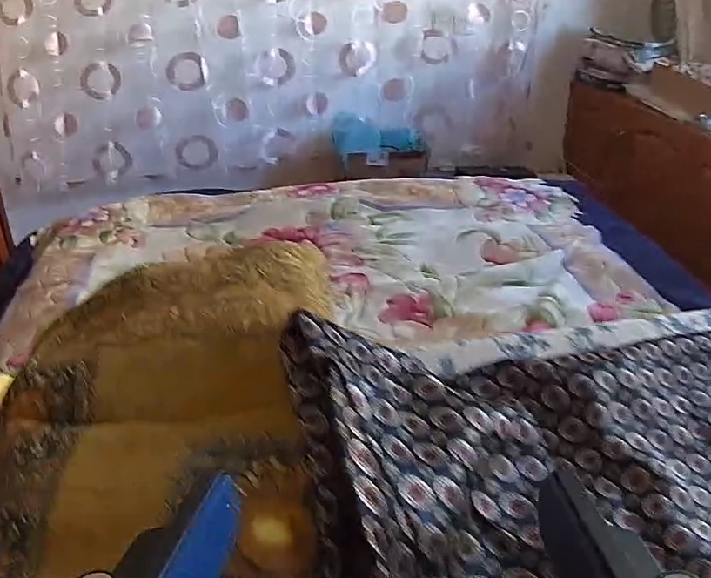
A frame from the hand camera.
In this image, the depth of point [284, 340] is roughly 0.28 meters.
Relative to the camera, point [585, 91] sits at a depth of 1.95 meters.
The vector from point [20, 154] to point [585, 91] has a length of 2.21 meters.
